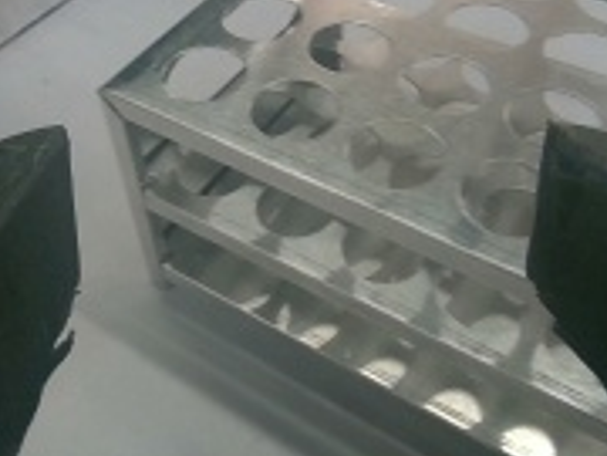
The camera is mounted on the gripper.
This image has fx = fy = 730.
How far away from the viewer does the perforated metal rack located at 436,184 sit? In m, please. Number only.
0.138
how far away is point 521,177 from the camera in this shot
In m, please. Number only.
0.139
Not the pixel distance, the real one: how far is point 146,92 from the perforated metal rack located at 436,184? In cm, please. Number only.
6.5
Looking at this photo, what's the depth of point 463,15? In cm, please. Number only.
18.2
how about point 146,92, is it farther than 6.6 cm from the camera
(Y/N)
Y
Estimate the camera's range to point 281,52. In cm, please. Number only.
16.2
